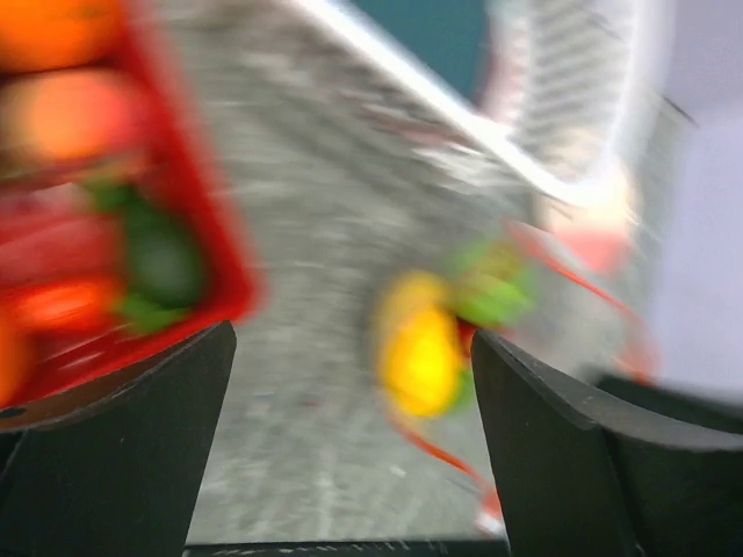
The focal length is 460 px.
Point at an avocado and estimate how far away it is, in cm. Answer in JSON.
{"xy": [166, 266], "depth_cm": 29.8}
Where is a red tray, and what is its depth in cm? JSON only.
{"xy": [189, 185], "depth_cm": 30.0}
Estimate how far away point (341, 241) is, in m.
0.44
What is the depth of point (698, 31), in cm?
61.0
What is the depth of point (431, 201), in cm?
49.1
